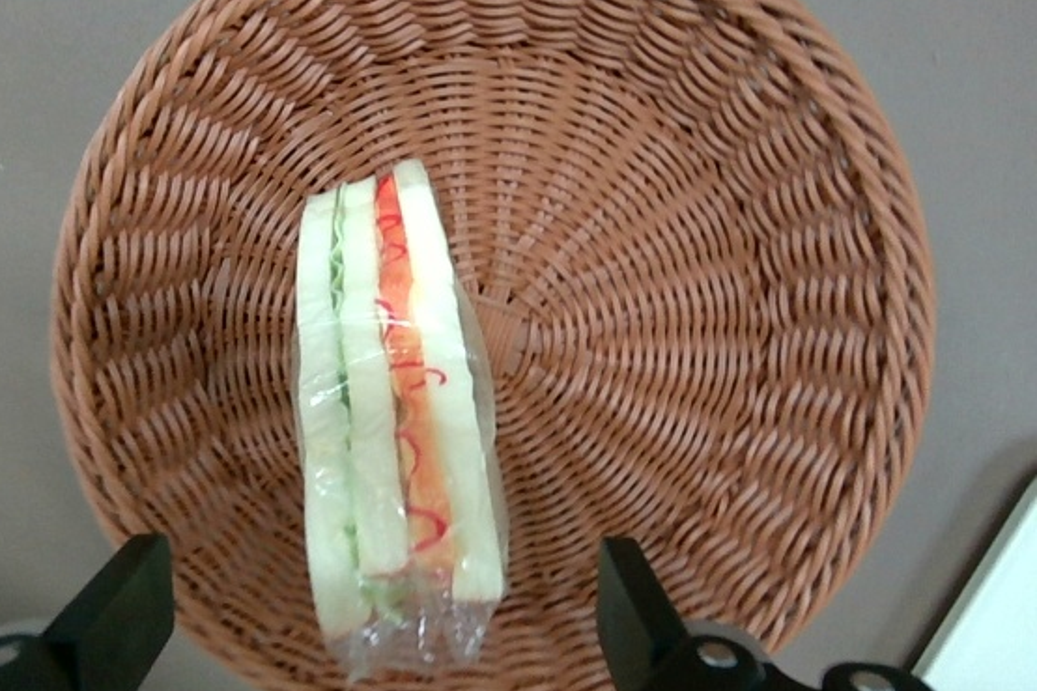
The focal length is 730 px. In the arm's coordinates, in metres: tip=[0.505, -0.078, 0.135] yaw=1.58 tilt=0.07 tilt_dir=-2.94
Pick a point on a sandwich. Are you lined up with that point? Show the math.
Sandwich: at (397, 423)
Going straight down, the gripper lands at: (396, 517)
Gap right in the picture ≈ -0.001 m
Gap up in the picture ≈ 0.020 m
Picture right, in the arm's axes = (cos(yaw), sin(yaw)) = (cos(1.58), sin(1.58)) = (-0.009, 1.000)
Picture up, in the arm's axes = (-sin(yaw), cos(yaw)) = (-1.000, -0.009)
Move = gap right × picture right + gap up × picture up = -0.001 × (-0.009, 1.000) + 0.020 × (-1.000, -0.009) = (-0.020, -0.001) m
Target = tip + move = (0.505, -0.078) + (-0.020, -0.001) = (0.485, -0.079) m
Distance to move = √((-0.020)² + (-0.001)²) = 0.02002 m
Lined up (within 0.02 m)? 0.02002 ≥ 0.02, so no
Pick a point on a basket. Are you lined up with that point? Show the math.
Basket: at (664, 197)
Going straight down, the gripper lands at: (396, 517)
Gap right in the picture ≈ 0.094 m
Gap up in the picture ≈ 0.087 m
Picture right, in the arm's axes = (cos(yaw), sin(yaw)) = (cos(1.58), sin(1.58)) = (-0.009, 1.000)
Picture up, in the arm's axes = (-sin(yaw), cos(yaw)) = (-1.000, -0.009)
Move = gap right × picture right + gap up × picture up = 0.094 × (-0.009, 1.000) + 0.087 × (-1.000, -0.009) = (-0.088, 0.093) m
Target = tip + move = (0.505, -0.078) + (-0.088, 0.093) = (0.417, 0.015) m
Distance to move = √((-0.088)² + 0.093²) = 0.128 m
Lined up (within 0.02 m)? 0.128 ≥ 0.02, so no
